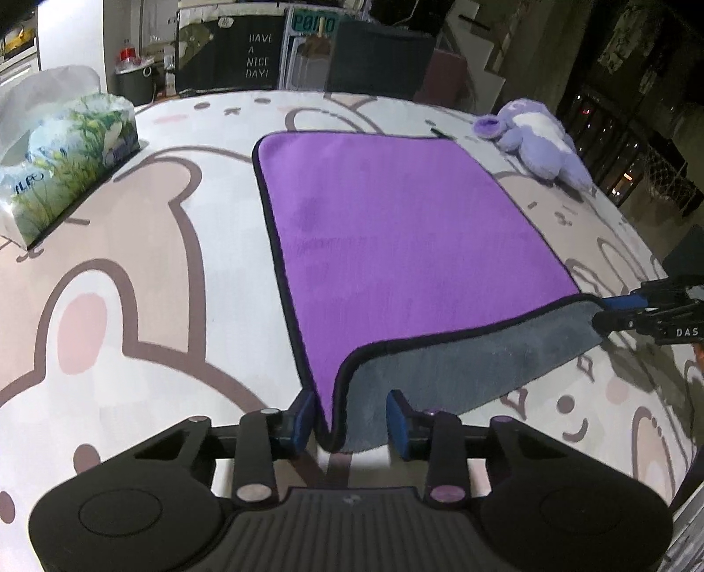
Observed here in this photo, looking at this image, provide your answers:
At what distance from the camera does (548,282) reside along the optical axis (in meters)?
0.276

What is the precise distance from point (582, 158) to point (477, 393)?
3076 millimetres

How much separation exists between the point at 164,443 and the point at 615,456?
30.6 cm

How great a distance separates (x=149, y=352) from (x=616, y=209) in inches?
31.25

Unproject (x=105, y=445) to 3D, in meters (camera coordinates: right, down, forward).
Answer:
(-0.133, 0.067, 0.132)

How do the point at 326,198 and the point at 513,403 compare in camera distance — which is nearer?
the point at 513,403

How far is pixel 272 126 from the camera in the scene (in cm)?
33.8

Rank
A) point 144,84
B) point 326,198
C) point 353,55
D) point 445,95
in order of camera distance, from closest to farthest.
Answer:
1. point 326,198
2. point 353,55
3. point 144,84
4. point 445,95

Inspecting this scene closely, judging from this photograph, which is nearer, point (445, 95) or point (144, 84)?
point (144, 84)

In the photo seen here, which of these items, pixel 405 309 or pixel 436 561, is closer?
pixel 436 561

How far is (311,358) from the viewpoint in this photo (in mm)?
182

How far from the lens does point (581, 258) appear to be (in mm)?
329

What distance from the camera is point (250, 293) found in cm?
20.5

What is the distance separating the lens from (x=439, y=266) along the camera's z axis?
0.814 feet

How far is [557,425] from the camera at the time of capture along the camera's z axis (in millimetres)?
196

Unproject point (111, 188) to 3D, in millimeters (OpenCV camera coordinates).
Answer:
(-230, -128, 236)

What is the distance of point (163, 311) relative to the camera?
0.602 feet

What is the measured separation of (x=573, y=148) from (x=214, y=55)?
1.837 metres

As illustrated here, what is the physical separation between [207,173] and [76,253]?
0.141 meters

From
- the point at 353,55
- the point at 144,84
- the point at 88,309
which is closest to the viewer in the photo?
the point at 88,309

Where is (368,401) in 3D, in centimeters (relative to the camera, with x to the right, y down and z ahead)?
(0.9, 4.1, 16.3)

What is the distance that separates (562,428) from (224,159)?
1.255 feet

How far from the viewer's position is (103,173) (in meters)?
0.238
